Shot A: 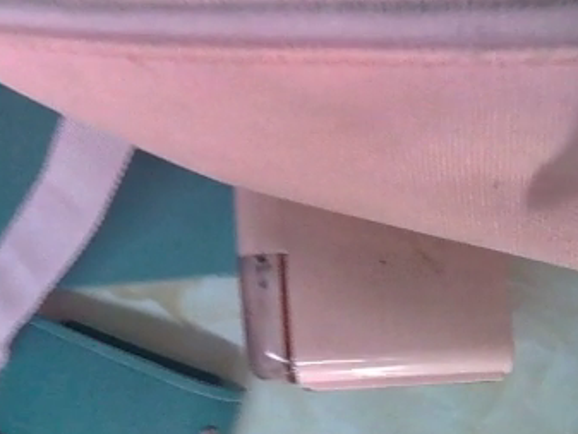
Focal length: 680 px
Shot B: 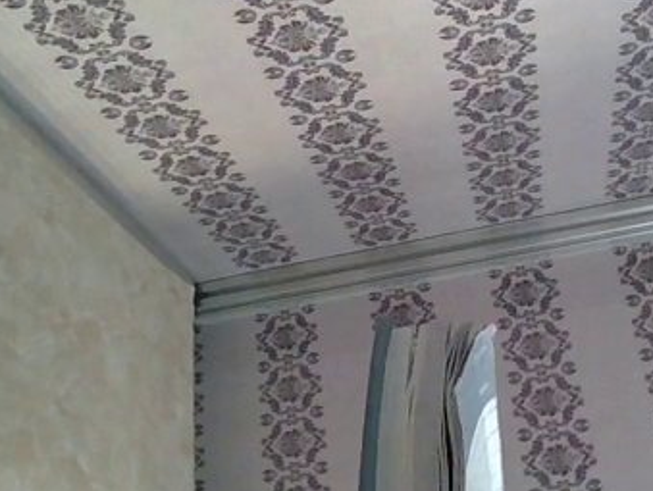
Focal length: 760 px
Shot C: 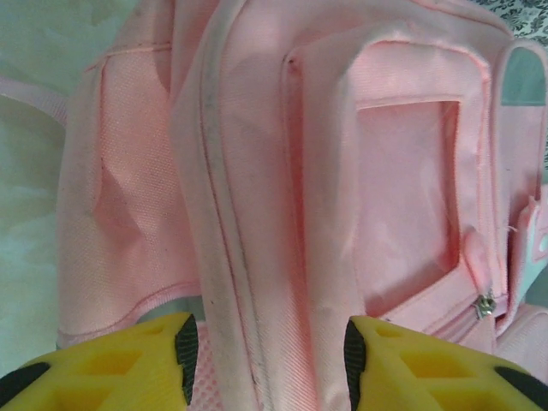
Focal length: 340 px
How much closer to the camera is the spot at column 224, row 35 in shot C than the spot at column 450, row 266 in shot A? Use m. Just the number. 0.061
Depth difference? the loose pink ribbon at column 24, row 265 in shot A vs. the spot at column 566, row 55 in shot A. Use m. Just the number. 0.121
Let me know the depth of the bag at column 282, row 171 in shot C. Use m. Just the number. 0.110
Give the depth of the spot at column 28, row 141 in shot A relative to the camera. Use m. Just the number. 0.221
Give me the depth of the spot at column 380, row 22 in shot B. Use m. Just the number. 0.546
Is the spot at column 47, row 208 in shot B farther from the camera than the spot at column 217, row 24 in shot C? Yes
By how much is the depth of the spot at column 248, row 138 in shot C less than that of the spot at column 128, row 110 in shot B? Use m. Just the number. 0.509
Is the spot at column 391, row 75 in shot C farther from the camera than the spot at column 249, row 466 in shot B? No
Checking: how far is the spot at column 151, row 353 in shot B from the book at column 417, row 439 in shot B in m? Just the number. 0.615
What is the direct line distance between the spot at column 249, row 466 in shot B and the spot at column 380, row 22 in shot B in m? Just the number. 0.477
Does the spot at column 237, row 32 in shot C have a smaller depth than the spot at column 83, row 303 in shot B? Yes
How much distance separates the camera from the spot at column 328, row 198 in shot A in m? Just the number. 0.123
